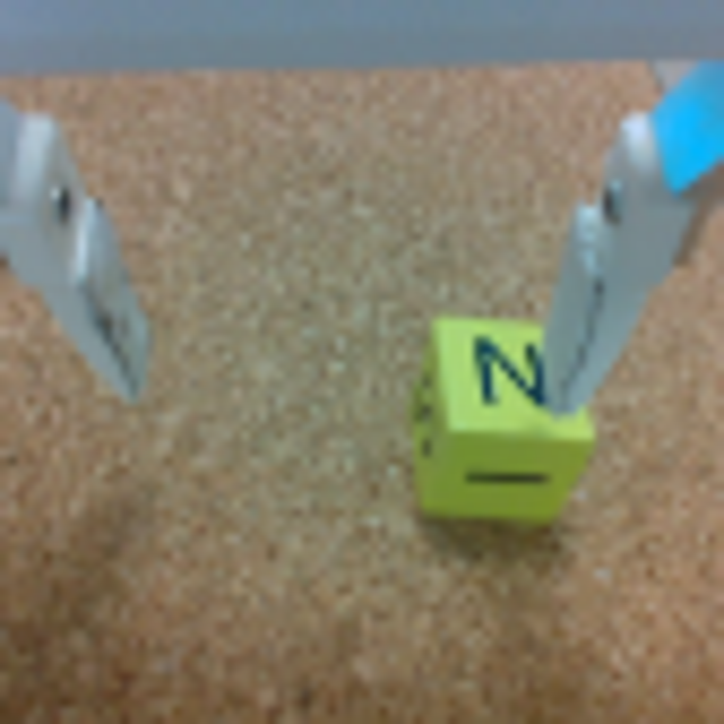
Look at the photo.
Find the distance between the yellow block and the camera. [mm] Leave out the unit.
197

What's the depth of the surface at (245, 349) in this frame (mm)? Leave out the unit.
242

